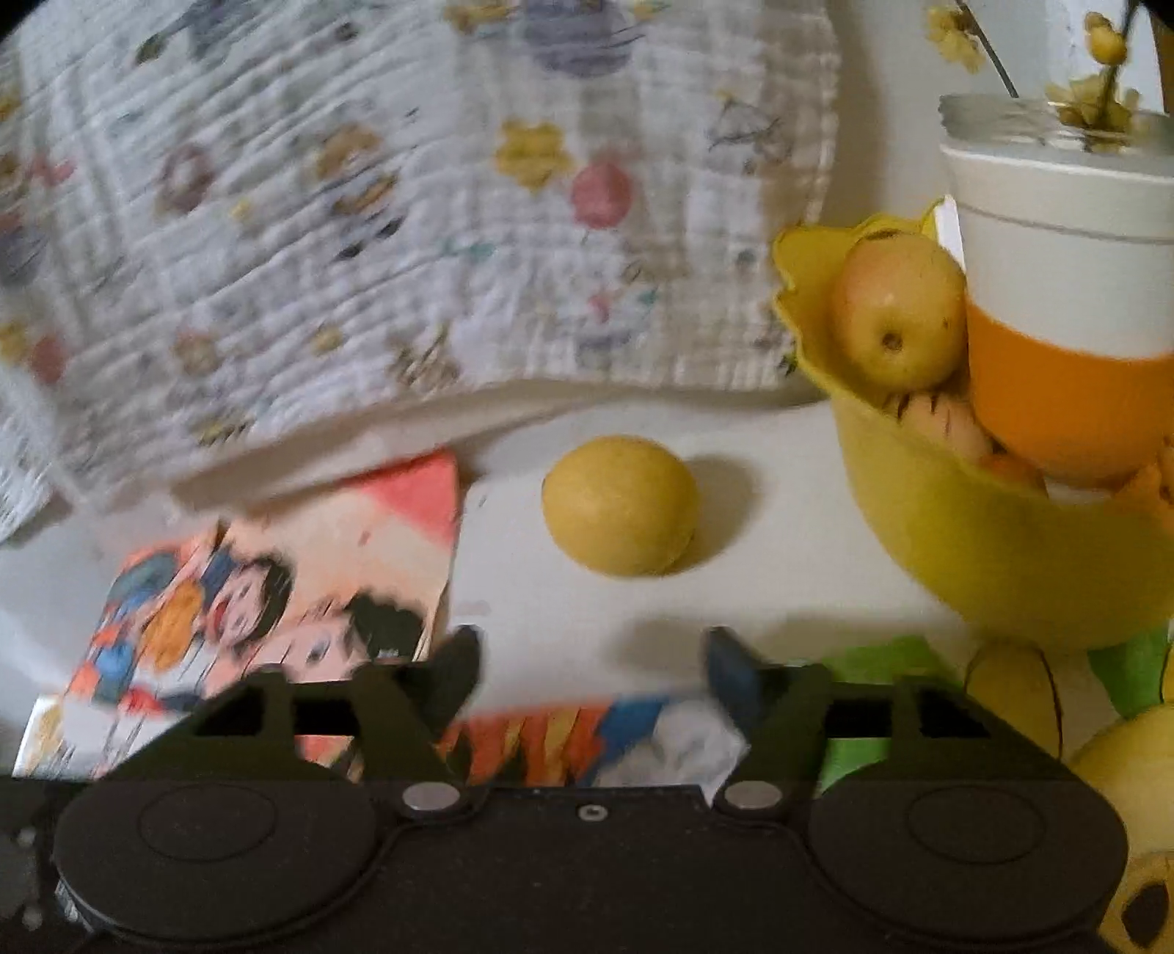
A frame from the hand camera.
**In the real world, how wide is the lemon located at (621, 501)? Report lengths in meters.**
0.058 meters.

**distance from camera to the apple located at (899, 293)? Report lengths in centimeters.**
14.8 centimeters.

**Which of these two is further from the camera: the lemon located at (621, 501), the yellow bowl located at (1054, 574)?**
The lemon.

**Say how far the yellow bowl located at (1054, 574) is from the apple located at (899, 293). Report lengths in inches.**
3.9 inches.

